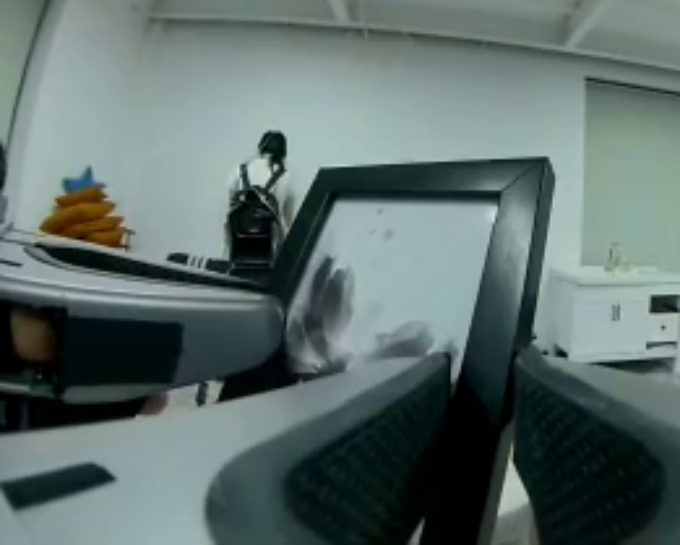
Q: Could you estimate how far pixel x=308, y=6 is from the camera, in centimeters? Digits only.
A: 282.3
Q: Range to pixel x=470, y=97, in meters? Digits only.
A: 2.819
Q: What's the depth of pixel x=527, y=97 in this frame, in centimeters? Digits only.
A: 272.0
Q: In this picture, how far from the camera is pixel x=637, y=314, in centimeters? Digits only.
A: 234.3
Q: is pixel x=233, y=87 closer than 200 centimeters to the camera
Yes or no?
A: no
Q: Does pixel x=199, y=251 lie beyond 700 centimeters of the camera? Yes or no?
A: no
